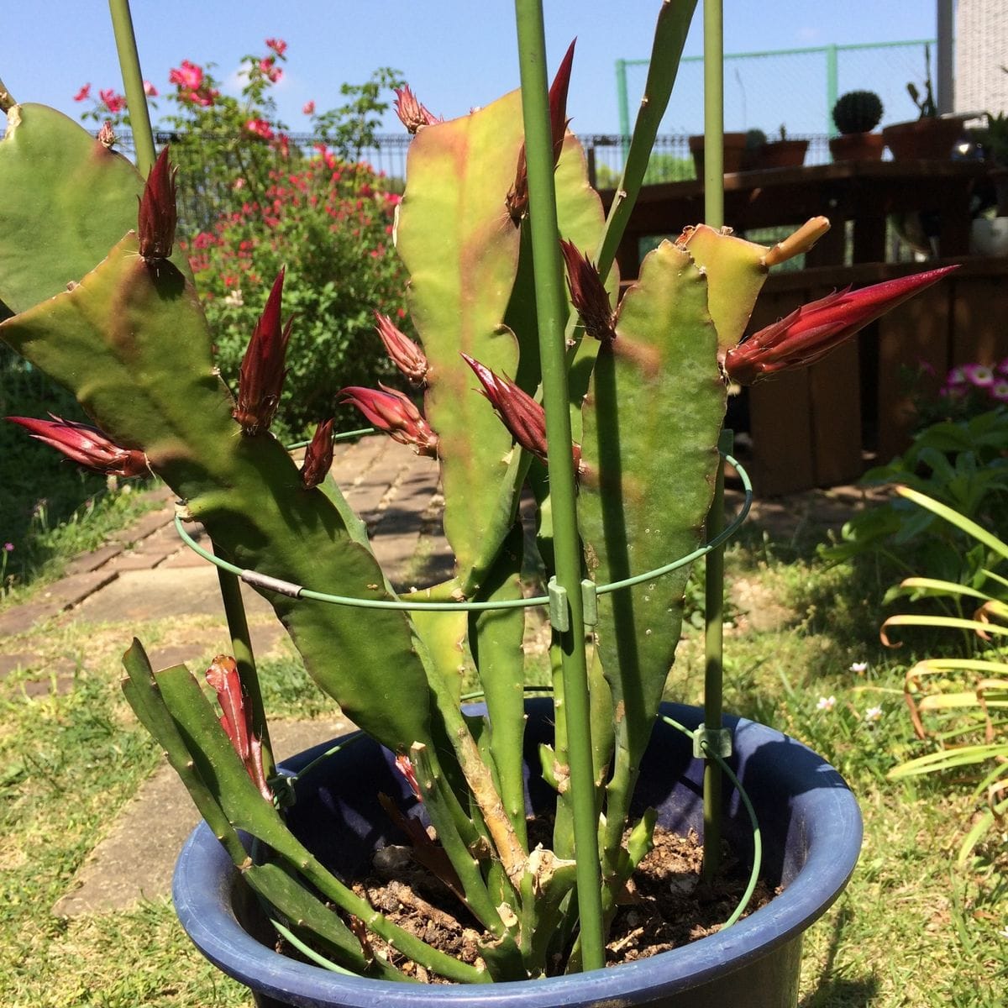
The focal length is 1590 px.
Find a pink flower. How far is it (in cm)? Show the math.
Pixel: (820, 327)
Edge pixels: (727, 371), (954, 266)
Size in the image = sqrt((954 - 727)**2 + (371 - 266)**2) = 250 px
True size ~ 13.1 cm
Distance from the camera = focal length * true size / size in the image = 1590 * 13.1 / 250 = 83.3 cm
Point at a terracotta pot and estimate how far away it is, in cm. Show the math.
Pixel: (923, 138)
Edge pixels: (885, 144), (962, 132)
Size in the image = sqrt((962 - 885)**2 + (144 - 132)**2) = 78 px
True size ~ 12.8 cm
Distance from the camera = focal length * true size / size in the image = 1590 * 12.8 / 78 = 260.9 cm
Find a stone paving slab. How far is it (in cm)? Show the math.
Pixel: (161, 832)
Edge pixels: (56, 914), (344, 719)
Size in the image = sqrt((344 - 56)**2 + (914 - 719)**2) = 348 px
True size ~ 31.2 cm
Distance from the camera = focal length * true size / size in the image = 1590 * 31.2 / 348 = 142.6 cm
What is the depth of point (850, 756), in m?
1.437
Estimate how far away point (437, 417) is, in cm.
98.1
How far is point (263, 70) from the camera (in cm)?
379.4
